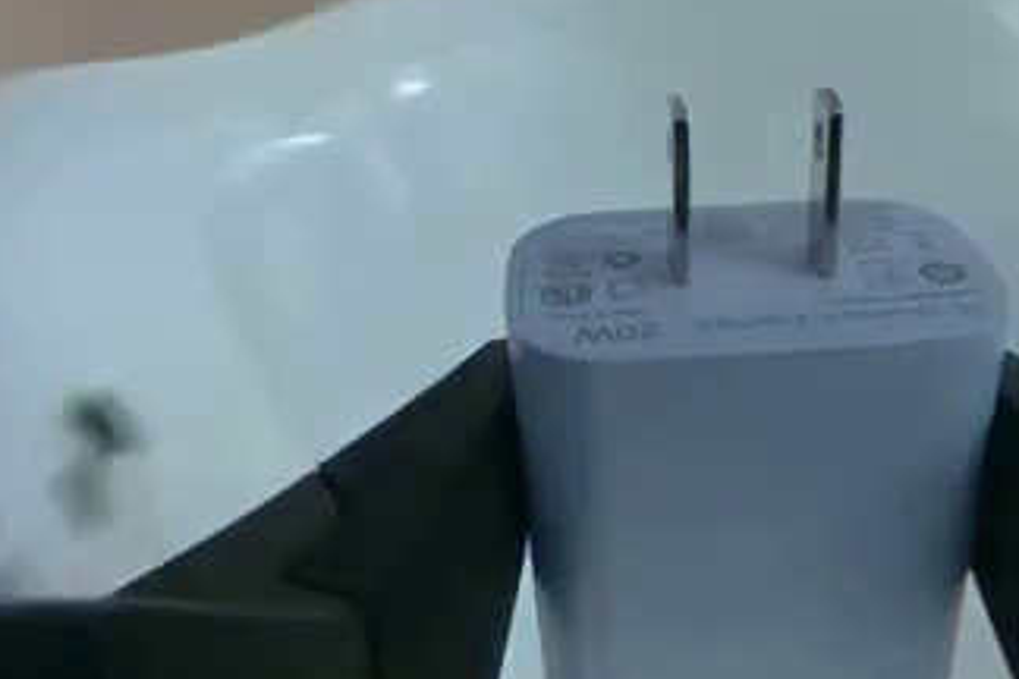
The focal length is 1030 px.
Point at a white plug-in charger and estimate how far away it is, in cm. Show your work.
Pixel: (762, 341)
Opposite edges: (523, 431), (996, 391)
Apparent size = √((996 − 523)² + (431 − 391)²) = 475 px
True size ≈ 3.9 cm
Depth = focal length × true size ÷ apparent size = 1030 × 3.9 ÷ 475 = 8.5 cm
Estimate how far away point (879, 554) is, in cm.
8.8
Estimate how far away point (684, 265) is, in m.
0.087
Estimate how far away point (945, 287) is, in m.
0.083
